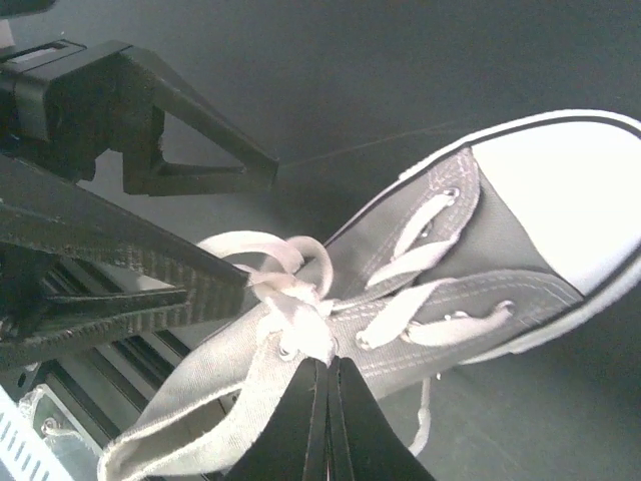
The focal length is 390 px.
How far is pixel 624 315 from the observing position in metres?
0.162

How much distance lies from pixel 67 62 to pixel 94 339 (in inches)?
3.85

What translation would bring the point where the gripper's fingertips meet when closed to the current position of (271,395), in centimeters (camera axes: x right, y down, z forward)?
(-2.1, 2.9, 6.4)

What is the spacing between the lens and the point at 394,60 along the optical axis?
217 millimetres

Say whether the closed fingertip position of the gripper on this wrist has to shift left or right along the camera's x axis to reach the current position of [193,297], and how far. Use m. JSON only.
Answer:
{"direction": "left", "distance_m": 0.039}

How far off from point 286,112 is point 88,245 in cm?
16.9

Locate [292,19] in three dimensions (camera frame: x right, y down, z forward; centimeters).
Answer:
(-1.5, -14.1, 24.7)

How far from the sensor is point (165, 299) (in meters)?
0.118

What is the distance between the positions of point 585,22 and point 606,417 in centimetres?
17.6

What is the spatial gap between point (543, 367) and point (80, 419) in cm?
28.8

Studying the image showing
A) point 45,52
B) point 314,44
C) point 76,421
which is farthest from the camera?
point 76,421

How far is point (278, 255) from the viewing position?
0.172 metres

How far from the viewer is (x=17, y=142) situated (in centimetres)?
12.8

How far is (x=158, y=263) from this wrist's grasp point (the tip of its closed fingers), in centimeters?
5.4

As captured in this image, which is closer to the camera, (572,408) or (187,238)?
(572,408)

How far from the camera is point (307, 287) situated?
0.156 meters

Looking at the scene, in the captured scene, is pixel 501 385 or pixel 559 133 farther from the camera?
pixel 501 385

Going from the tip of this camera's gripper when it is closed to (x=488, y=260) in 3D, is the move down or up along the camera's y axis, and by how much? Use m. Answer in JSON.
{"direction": "up", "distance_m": 0.027}

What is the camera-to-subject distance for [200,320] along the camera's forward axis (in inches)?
4.75

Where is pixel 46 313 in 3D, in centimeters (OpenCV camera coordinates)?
(-8.2, 2.2, 11.8)

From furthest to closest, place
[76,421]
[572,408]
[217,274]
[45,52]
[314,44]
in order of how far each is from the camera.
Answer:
[76,421] > [314,44] > [572,408] > [45,52] > [217,274]

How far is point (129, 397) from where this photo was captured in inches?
10.08

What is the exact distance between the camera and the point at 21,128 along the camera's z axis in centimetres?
12.5

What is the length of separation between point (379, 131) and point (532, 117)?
7.9cm

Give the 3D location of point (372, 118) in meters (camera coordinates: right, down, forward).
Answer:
(0.031, -0.068, 0.218)

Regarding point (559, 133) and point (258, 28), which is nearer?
point (559, 133)

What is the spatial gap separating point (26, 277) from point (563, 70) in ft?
0.754
